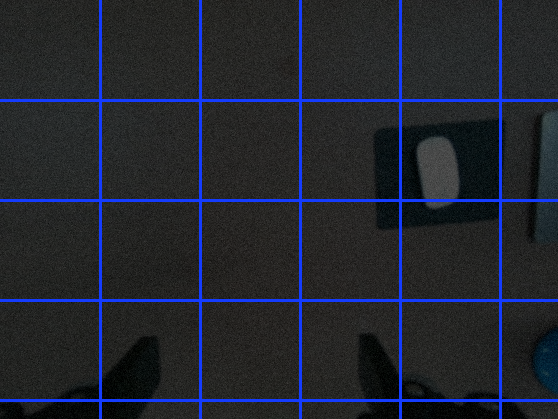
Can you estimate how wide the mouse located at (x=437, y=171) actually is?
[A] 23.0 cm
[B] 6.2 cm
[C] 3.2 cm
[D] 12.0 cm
[B] 6.2 cm
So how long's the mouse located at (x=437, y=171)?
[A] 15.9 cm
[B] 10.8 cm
[B] 10.8 cm
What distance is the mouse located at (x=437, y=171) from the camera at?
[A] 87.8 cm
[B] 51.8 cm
[B] 51.8 cm
